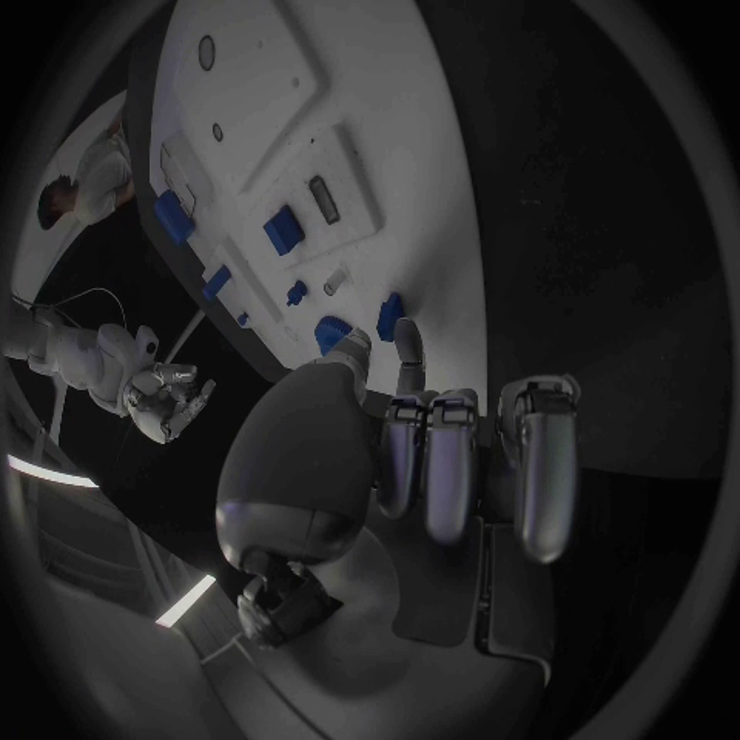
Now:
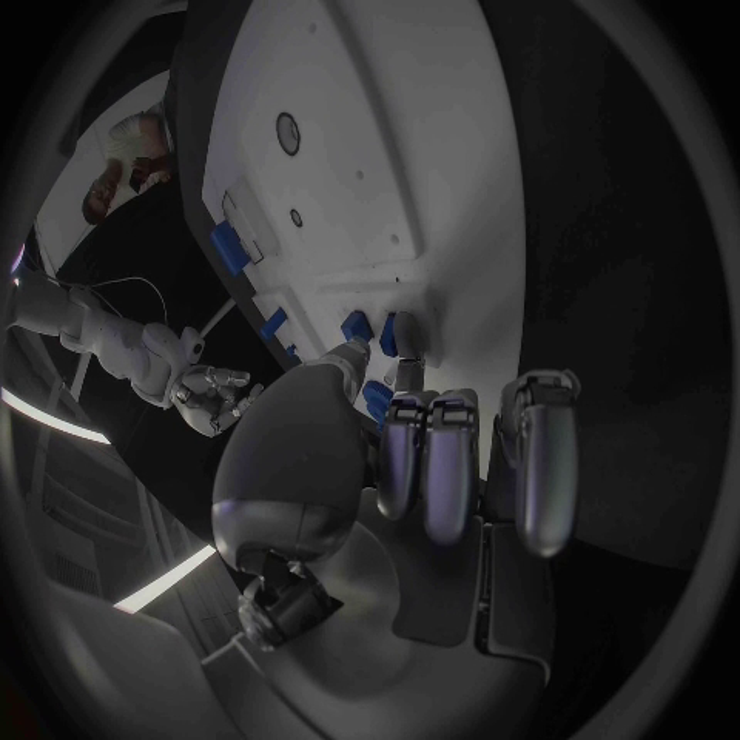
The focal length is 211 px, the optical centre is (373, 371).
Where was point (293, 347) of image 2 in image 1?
[245, 316]
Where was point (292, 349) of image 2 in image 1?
[243, 318]
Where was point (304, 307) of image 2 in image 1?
[244, 254]
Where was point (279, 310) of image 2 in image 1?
[222, 268]
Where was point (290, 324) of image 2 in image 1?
[236, 284]
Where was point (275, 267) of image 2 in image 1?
[212, 217]
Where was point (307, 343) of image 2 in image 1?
[253, 298]
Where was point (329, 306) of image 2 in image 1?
[258, 225]
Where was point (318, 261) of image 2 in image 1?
[240, 170]
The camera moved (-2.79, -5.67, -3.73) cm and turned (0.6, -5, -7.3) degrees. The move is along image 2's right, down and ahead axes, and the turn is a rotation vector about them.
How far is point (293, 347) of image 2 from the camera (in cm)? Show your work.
Match in image 1: (245, 316)
Lens distortion: too large to triangulate
Depth ≈ 33.2 cm
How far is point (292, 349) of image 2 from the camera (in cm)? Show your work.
Match in image 1: (243, 318)
Lens distortion: too large to triangulate
Depth ≈ 33.2 cm
